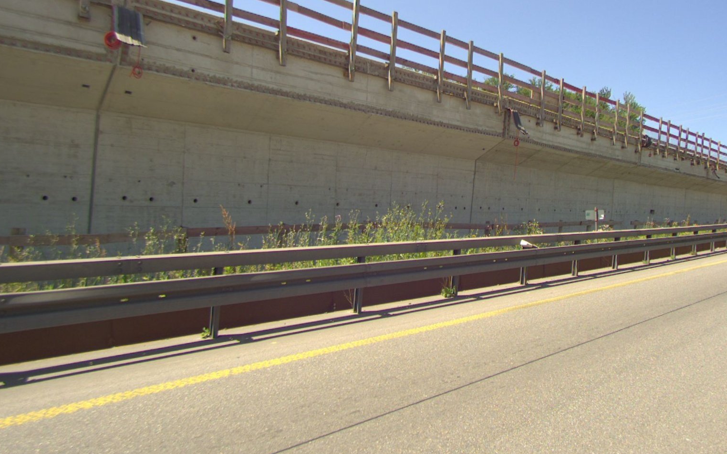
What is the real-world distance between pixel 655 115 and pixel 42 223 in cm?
2228

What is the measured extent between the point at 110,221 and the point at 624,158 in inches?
721

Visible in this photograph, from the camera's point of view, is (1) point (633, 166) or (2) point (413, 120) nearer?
(2) point (413, 120)

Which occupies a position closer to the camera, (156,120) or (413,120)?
(156,120)

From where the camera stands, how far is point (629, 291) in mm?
8154

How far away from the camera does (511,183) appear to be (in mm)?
15621

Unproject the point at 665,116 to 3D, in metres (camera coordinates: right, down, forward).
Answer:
(13.69, -4.82, 20.44)

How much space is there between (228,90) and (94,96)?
6.90ft

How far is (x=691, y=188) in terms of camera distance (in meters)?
27.0

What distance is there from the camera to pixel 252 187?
10.1m

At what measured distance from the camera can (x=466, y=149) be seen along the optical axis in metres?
13.6

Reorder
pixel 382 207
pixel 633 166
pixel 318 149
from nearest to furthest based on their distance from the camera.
pixel 318 149, pixel 382 207, pixel 633 166

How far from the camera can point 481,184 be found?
14683 millimetres

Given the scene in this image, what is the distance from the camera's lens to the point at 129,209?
877cm

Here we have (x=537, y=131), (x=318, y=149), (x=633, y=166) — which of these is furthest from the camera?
(x=633, y=166)

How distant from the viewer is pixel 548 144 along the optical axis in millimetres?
15042

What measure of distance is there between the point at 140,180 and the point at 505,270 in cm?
732

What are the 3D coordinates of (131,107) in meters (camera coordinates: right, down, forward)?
(-4.03, -2.03, 8.49)

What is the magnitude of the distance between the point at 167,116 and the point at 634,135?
18.3 metres

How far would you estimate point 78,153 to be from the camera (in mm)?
8235

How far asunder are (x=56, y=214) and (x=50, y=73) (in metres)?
2.19

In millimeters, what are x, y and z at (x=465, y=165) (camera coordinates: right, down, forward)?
(3098, -1802, 14117)

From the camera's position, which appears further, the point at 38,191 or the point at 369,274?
the point at 38,191
